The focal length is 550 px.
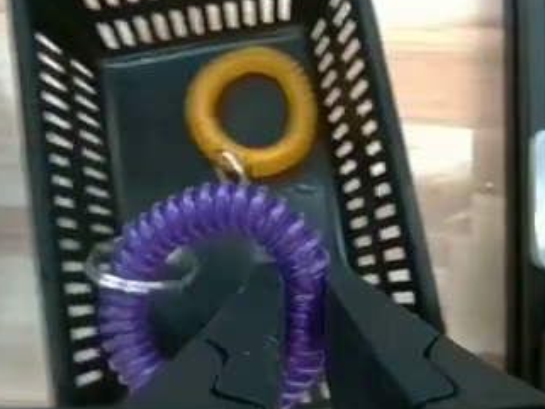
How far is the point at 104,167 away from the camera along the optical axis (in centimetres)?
21.0

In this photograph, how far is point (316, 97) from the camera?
0.726ft

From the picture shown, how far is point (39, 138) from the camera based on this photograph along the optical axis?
166 mm

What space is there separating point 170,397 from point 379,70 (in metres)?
0.133

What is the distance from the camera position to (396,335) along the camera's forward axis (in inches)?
3.02

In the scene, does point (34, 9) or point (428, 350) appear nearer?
point (428, 350)

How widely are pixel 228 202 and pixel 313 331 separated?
29mm

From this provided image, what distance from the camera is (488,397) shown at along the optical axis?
0.200 ft

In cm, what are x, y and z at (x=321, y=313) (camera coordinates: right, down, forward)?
(0.9, 2.0, 10.1)

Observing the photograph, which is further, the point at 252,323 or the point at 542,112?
the point at 542,112

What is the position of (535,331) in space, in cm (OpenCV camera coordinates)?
(9.3, 4.5, 19.6)

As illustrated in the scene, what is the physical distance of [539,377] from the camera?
193 millimetres

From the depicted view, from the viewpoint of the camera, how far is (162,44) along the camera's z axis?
8.60 inches

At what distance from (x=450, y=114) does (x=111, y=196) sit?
0.452 ft

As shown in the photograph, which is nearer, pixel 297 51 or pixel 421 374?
pixel 421 374

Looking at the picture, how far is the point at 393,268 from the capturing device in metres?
0.178

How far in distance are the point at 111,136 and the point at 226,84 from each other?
5.0 centimetres

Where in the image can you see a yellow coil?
(250,102)

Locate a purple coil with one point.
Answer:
[213, 267]
